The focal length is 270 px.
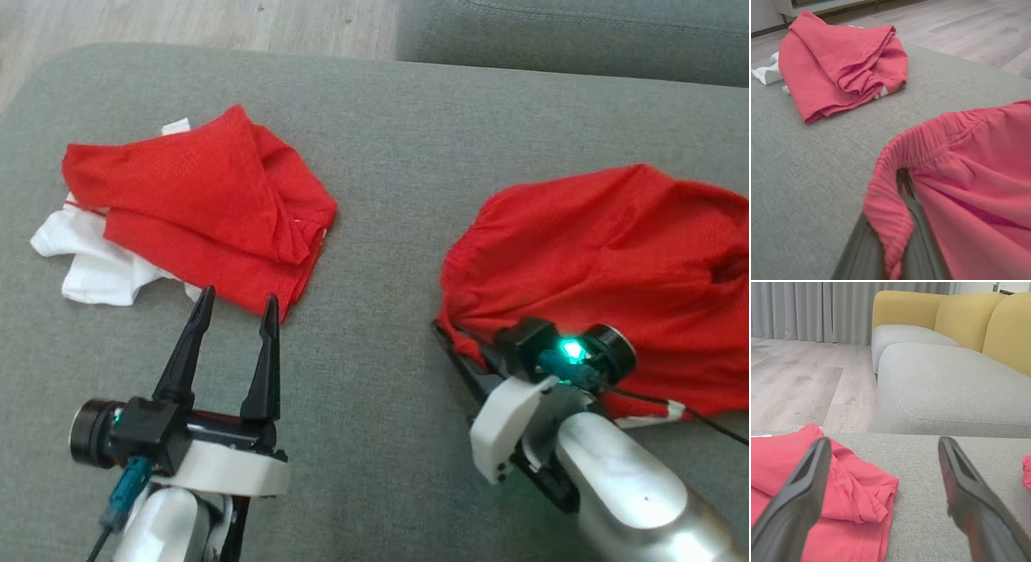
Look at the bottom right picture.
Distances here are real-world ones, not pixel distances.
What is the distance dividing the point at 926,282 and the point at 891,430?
3.305 meters

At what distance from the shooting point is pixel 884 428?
0.724 metres

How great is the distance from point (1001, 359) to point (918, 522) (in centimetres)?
135.2

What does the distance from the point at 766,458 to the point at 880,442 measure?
192mm

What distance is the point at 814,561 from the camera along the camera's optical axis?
18.4cm

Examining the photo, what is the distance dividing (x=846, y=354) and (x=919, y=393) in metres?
2.393

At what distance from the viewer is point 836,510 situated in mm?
226

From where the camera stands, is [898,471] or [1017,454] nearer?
[898,471]

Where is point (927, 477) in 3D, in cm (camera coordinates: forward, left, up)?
(31.9, -4.2, -6.4)

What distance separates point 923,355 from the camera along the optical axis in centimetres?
116.2

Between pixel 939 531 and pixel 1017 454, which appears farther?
pixel 1017 454

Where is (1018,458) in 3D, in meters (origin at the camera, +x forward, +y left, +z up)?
(0.382, -0.177, -0.050)

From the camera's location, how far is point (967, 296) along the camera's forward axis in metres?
2.044

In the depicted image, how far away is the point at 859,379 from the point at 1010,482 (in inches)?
72.40

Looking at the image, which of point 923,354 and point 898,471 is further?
point 923,354

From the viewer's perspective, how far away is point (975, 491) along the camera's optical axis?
0.256 ft

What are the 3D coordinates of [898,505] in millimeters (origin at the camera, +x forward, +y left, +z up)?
(270, -7, -83)

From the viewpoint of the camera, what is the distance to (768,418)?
132.0 centimetres

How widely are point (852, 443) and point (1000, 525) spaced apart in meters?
0.341

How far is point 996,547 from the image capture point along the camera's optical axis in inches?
2.53

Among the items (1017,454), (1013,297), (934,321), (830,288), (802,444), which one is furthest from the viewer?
(830,288)

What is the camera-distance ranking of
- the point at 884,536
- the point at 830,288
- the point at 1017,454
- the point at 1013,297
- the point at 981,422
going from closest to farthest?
the point at 884,536 < the point at 1017,454 < the point at 981,422 < the point at 1013,297 < the point at 830,288

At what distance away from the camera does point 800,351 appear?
9.554 feet
